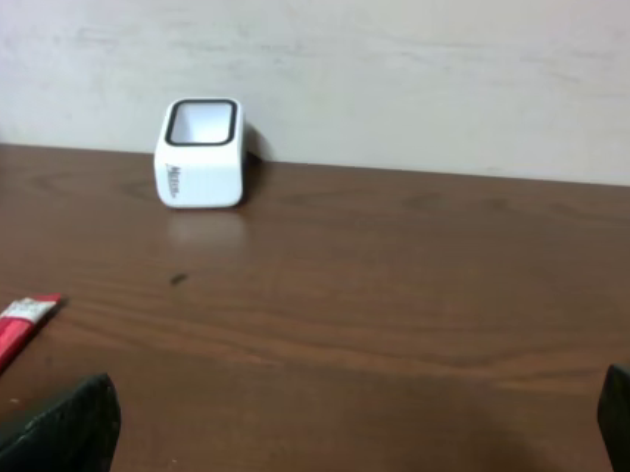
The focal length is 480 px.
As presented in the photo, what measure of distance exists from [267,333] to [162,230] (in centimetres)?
18.9

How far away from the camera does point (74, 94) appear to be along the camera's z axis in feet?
2.092

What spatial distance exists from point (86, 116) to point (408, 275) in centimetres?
49.1

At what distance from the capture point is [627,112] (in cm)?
51.2

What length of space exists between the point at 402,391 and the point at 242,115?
1.174 ft

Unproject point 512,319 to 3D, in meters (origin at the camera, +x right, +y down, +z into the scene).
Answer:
(0.152, 0.064, 0.355)

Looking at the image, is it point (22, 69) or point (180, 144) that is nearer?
point (180, 144)

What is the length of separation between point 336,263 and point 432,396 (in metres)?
0.159

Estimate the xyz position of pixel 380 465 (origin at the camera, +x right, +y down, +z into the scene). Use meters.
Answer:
(0.036, 0.126, 0.258)

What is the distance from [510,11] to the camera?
1.596ft

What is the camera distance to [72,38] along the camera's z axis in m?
0.600

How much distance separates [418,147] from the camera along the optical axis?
582 mm

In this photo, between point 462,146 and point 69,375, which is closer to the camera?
point 69,375

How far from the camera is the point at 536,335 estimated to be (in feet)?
1.114

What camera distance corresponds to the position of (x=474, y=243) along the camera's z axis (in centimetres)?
44.9

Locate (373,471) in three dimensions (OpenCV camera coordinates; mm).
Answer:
(32, 127, 255)

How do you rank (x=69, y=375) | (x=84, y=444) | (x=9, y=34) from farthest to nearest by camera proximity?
(x=9, y=34), (x=69, y=375), (x=84, y=444)

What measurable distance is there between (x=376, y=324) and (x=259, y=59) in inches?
14.26

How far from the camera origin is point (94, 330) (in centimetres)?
35.8

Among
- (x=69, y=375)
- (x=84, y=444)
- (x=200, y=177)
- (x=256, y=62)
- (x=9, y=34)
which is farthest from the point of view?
(x=9, y=34)

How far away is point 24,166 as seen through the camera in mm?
618

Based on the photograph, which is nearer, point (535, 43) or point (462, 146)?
point (535, 43)

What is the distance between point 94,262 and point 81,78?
31.0 cm
